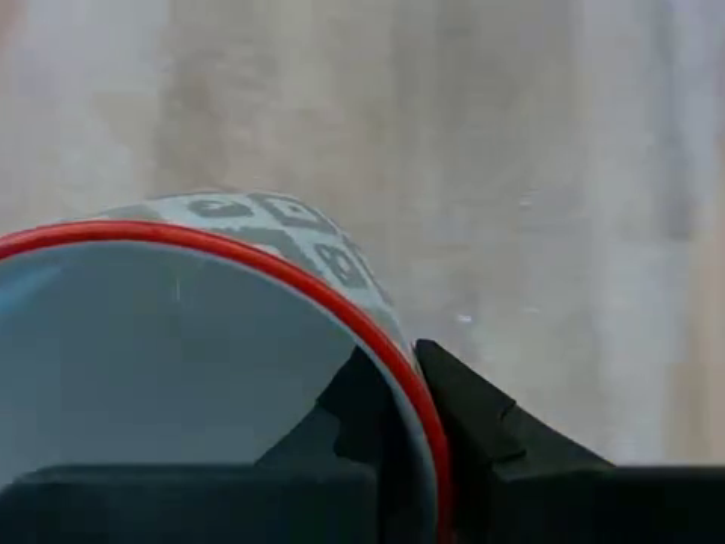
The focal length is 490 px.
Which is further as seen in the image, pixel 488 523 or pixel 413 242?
pixel 413 242

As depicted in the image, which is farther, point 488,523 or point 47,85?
point 47,85

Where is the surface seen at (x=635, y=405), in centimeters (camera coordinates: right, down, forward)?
(12.4, 6.1, 22.2)

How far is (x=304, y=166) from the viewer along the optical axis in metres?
0.226

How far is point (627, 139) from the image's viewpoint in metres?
0.239

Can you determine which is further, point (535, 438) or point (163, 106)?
point (163, 106)

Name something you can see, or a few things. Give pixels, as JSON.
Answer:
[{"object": "mug", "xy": [154, 377]}]

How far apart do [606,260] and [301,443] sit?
21.0cm

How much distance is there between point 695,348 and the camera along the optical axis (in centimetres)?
22.8

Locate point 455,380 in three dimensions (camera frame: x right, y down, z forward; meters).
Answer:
(0.016, 0.019, 0.084)

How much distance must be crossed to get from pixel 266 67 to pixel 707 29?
0.734ft

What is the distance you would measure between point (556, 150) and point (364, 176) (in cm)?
9.4

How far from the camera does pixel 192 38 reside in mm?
230

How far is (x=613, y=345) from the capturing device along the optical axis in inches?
8.88

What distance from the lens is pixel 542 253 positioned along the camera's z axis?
229 millimetres

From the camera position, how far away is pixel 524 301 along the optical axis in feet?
0.739

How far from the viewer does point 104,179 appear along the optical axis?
0.219m

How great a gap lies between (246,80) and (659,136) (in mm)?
201
